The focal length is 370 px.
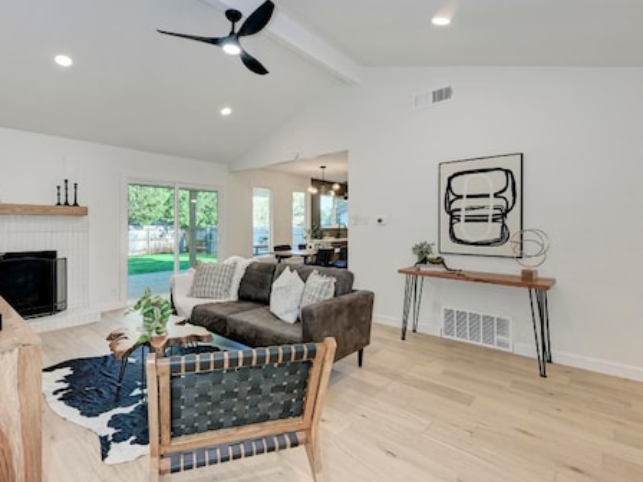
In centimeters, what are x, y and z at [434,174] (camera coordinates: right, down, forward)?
(132, -82, 461)

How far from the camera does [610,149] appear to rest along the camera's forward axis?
364 centimetres

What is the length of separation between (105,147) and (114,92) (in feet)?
4.29

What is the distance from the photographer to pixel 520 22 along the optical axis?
2892 mm

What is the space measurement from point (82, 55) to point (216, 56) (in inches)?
56.2

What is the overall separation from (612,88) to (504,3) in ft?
5.55

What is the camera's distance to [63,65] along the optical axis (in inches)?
143

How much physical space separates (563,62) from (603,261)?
1.88 metres

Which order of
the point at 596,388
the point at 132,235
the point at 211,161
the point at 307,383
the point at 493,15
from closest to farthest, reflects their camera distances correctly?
the point at 307,383, the point at 493,15, the point at 596,388, the point at 132,235, the point at 211,161

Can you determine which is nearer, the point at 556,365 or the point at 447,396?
the point at 447,396

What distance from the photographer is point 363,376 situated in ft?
11.2

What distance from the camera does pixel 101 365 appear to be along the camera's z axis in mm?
3314

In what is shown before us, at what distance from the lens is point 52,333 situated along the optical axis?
4233 millimetres

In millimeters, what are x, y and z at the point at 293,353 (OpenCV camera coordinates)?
(-121, 442, 1496)

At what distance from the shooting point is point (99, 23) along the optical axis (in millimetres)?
3250

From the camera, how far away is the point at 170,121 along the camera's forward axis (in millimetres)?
5209

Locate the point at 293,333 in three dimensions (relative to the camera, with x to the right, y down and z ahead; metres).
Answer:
(-0.25, 0.75, 3.08)

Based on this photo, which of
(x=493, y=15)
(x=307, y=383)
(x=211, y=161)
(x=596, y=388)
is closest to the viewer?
(x=307, y=383)

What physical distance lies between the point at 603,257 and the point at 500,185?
1.10 metres

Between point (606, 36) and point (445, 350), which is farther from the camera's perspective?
point (445, 350)

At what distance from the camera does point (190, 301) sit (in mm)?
4018

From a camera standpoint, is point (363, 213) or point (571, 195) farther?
point (363, 213)

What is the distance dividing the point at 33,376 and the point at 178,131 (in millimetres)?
4675
